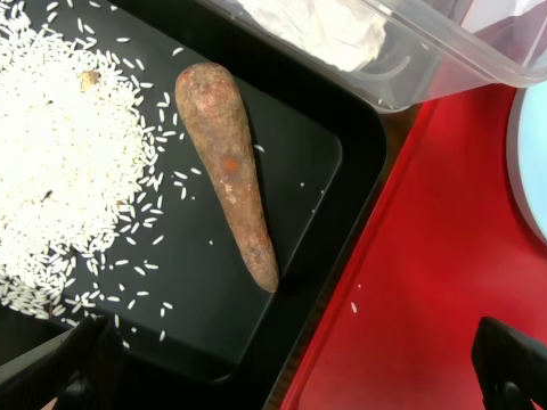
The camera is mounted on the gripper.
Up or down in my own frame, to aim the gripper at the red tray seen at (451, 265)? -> down
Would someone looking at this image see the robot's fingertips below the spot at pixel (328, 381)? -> No
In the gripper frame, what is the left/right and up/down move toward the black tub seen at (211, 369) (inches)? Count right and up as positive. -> -1.9, -4.2
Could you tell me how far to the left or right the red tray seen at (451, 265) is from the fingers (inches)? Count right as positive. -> 4.1
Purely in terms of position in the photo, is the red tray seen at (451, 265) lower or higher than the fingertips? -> Higher
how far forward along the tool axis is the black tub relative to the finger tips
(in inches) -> 3.1
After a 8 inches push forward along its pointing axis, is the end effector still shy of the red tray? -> No
